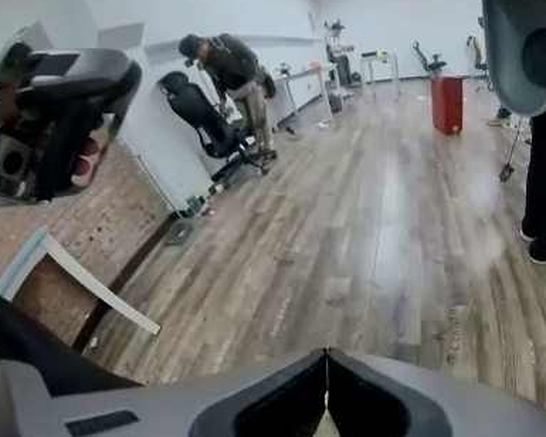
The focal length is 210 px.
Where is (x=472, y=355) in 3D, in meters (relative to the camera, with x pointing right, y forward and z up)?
(0.614, 0.402, -0.431)

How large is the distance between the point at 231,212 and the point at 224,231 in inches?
9.63

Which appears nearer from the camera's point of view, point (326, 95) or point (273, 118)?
point (326, 95)

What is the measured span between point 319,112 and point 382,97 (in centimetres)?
123.9

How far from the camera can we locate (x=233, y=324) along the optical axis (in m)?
0.920

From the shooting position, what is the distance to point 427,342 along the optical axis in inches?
20.22

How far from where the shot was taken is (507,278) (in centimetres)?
50.3

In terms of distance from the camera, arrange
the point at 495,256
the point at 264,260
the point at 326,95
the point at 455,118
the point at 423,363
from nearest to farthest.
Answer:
the point at 423,363
the point at 495,256
the point at 264,260
the point at 455,118
the point at 326,95

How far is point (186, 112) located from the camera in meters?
1.746

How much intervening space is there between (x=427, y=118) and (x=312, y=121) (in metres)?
1.688

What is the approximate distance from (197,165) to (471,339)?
2.289m

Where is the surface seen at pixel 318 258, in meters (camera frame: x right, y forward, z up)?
(0.217, 1.015, -0.197)

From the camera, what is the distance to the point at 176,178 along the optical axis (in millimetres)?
1859

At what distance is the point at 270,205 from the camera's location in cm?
160.9

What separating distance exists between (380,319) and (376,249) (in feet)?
1.182

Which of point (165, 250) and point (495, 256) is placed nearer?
point (495, 256)

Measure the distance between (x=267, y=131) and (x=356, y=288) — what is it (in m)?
1.984

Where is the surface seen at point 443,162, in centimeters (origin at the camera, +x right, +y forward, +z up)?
(120.8, 124.3, 45.7)

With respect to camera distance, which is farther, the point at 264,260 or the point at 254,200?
the point at 254,200

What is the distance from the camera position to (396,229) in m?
0.957

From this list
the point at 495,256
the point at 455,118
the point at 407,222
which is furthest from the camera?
the point at 455,118

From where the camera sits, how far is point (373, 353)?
1.881 feet

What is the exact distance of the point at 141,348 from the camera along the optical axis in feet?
3.360
